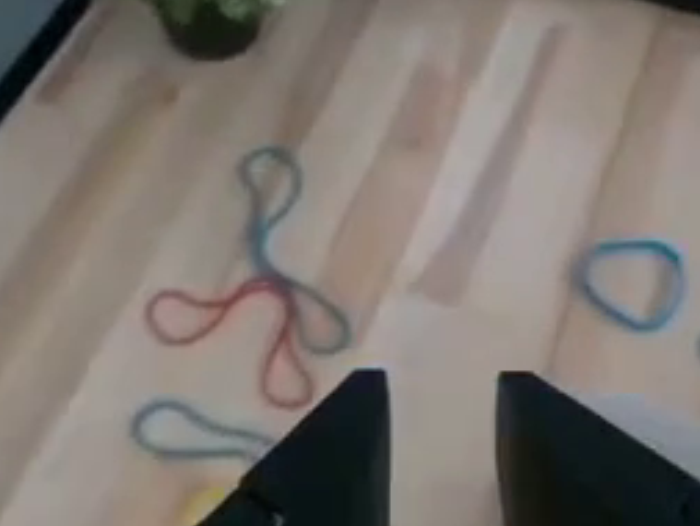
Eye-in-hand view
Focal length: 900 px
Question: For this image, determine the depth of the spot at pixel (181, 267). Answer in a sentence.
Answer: The spot at pixel (181, 267) sits 52.7 cm from the camera.

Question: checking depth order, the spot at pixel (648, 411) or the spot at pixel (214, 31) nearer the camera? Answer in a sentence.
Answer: Out of the spot at pixel (648, 411) and the spot at pixel (214, 31), closest to the camera is the spot at pixel (648, 411).

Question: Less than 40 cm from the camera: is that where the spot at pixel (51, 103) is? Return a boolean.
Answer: false

